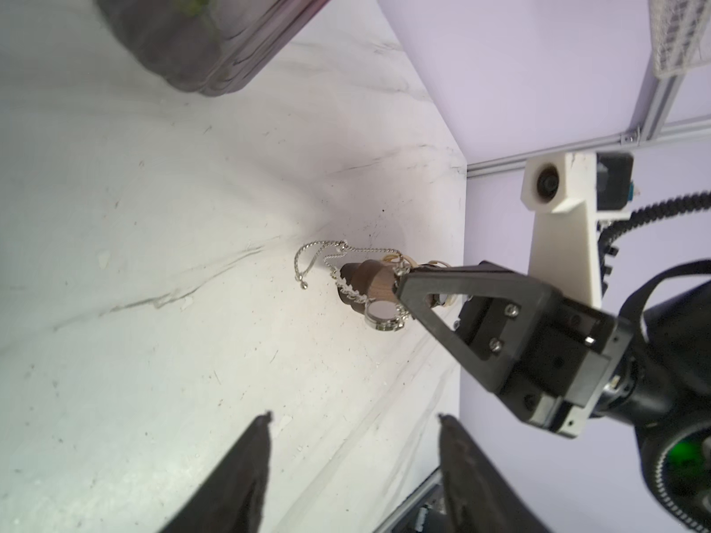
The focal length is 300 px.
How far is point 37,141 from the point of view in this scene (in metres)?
0.16

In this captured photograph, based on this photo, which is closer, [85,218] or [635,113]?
[85,218]

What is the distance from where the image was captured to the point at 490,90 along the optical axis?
0.61 meters

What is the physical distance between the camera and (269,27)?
0.17 metres

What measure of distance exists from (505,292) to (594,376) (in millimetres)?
54

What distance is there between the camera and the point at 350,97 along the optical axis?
1.265ft

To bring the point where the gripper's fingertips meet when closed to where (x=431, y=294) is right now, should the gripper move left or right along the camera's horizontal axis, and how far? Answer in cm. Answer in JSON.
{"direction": "right", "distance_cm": 4.5}

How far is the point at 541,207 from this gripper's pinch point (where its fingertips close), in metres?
0.17

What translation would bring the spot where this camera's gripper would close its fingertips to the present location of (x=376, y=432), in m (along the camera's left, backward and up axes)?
(-0.029, -0.329, -0.171)

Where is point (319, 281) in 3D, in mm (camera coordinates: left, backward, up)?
(40, -332, -15)

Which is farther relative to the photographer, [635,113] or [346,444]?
[635,113]

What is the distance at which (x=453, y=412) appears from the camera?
707 millimetres

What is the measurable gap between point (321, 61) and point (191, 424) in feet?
1.17

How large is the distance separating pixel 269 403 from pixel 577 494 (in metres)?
0.77

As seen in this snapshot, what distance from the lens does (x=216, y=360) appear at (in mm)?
234

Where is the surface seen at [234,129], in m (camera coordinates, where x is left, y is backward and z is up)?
(0.101, -0.250, 0.107)

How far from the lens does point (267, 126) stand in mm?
277

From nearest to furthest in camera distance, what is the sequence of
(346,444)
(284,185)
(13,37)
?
(13,37) < (284,185) < (346,444)

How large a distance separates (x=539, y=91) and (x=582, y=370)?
0.65 m

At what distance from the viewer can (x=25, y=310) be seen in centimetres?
15.2

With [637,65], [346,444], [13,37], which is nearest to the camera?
[13,37]

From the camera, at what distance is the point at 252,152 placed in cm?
26.4

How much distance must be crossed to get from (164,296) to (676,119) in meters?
0.98

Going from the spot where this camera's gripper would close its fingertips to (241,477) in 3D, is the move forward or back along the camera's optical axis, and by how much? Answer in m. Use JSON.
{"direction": "back", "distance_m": 0.027}

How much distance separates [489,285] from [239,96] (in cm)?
24.2

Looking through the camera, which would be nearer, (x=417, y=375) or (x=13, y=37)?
(x=13, y=37)

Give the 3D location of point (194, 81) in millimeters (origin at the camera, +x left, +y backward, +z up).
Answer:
(105, -195, 114)
